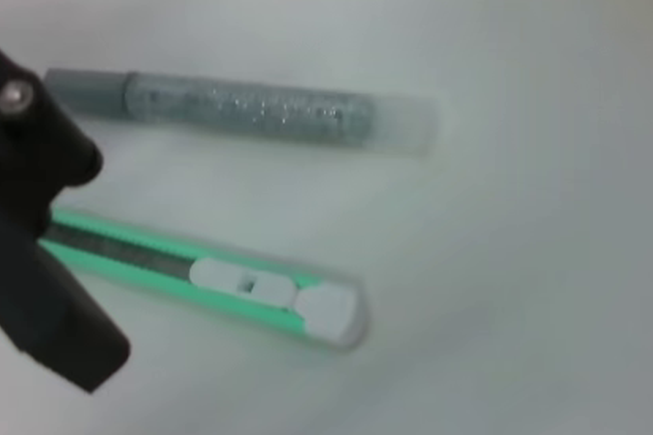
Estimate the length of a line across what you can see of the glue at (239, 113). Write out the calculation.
Real size ~ 1.6 cm
Edge pixels: (237, 135), (242, 82)
Size in the image = sqrt((242 - 237)**2 + (135 - 82)**2) = 53 px
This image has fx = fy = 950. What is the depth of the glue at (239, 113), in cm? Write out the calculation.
Distance = focal length * real size / size in the image = 950 * 1.6 / 53 = 28.7 cm
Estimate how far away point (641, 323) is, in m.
0.233
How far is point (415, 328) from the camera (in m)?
0.249
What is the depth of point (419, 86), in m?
0.281
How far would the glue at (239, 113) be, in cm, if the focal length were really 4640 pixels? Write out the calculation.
Distance = focal length * real size / size in the image = 4640 * 1.6 / 53 = 140.1 cm
